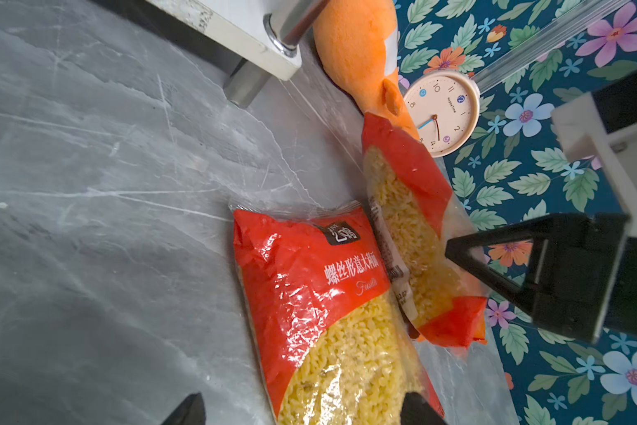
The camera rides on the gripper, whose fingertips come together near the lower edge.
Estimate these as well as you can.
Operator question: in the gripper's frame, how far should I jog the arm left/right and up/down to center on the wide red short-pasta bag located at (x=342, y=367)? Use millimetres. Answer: Move 27mm to the right and 68mm down.
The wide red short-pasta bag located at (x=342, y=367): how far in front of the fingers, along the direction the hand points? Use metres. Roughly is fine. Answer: Around 0.08m to go.
